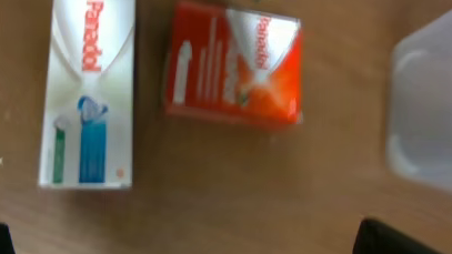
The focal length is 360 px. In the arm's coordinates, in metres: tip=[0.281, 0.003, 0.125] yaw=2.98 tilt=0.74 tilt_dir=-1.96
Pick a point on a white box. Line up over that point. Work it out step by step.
White box: pixel (87, 138)
Spot straight below the gripper: (128, 221)
Gap right in the picture ≈ -0.028 m
Gap up in the picture ≈ 0.047 m
Picture right, in the arm's axes = (cos(yaw), sin(yaw)) = (cos(2.98), sin(2.98)) = (-0.987, 0.161)
Picture up, in the arm's axes = (-sin(yaw), cos(yaw)) = (-0.161, -0.987)
Move = gap right * picture right + gap up * picture up = -0.028 * (-0.987, 0.161) + 0.047 * (-0.161, -0.987) = (0.020, -0.051) m
Goal = tip + move = (0.281, 0.003) + (0.020, -0.051) = (0.301, -0.048) m
Distance to move = sqrt(0.020^2 + (-0.051)^2) = 0.055 m
Lined up before the move (within 0.02 m)? 0.055 >= 0.02, so no
